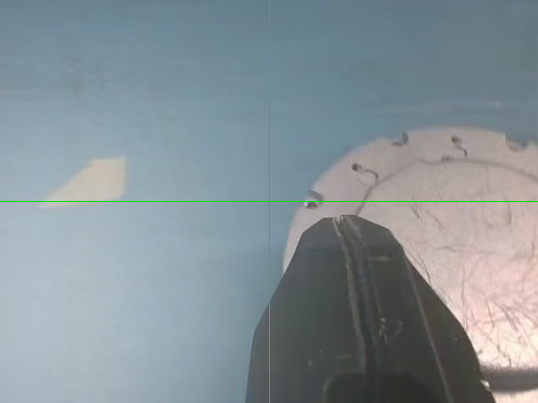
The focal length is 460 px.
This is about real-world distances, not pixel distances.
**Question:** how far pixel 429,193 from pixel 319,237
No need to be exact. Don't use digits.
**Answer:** Five centimetres

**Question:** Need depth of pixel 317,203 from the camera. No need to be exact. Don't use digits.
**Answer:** Thirteen centimetres

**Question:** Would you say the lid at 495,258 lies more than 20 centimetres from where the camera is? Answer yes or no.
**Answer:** No

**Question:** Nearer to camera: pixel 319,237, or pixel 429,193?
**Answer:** Pixel 319,237

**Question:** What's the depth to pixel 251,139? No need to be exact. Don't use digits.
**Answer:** Twenty-two centimetres

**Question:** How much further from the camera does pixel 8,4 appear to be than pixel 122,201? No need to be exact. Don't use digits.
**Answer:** Twelve centimetres

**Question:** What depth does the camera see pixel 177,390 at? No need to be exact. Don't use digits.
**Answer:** Thirteen centimetres

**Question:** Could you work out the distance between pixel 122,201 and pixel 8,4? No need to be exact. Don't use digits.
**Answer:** Twenty-one centimetres

